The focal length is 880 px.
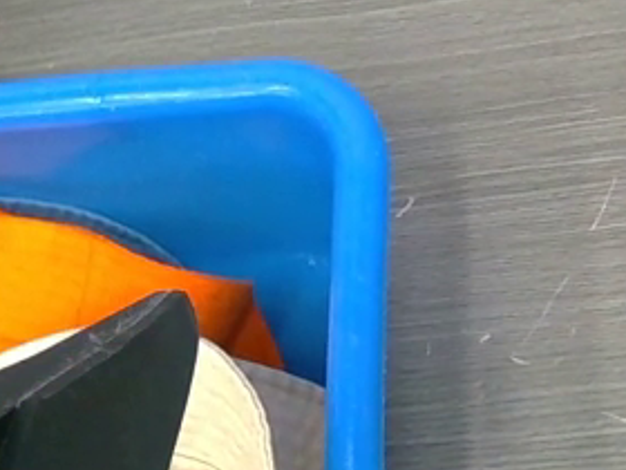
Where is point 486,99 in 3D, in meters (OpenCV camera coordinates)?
(0.084, -0.065, 0.416)

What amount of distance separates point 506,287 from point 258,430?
16.6 cm

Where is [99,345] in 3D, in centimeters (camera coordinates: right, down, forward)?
(-2.7, 1.4, 12.1)

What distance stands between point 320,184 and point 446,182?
3.43 inches

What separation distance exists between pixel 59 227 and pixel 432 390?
6.60 inches

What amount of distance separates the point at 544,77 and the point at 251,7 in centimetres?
16.0

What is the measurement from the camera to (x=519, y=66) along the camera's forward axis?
1.365 feet

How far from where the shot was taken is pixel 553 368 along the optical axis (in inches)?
14.66

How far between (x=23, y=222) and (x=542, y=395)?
0.730ft

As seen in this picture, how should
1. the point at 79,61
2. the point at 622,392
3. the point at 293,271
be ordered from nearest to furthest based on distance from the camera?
1. the point at 622,392
2. the point at 293,271
3. the point at 79,61

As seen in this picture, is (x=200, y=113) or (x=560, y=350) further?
(x=560, y=350)

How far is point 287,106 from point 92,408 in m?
0.202

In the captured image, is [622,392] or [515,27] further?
[515,27]

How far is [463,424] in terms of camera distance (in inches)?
14.86

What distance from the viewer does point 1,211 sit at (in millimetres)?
381

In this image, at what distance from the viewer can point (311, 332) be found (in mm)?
404

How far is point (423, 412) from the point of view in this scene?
0.384 m

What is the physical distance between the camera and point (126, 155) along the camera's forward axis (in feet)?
1.139

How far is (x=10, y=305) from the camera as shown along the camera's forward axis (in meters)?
0.358

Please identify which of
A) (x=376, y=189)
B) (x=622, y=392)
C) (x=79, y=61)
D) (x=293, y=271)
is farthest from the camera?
(x=79, y=61)

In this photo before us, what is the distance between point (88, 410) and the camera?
11.4 centimetres

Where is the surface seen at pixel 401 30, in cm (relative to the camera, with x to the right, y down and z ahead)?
(4.5, -10.3, 44.0)

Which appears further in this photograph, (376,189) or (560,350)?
(560,350)
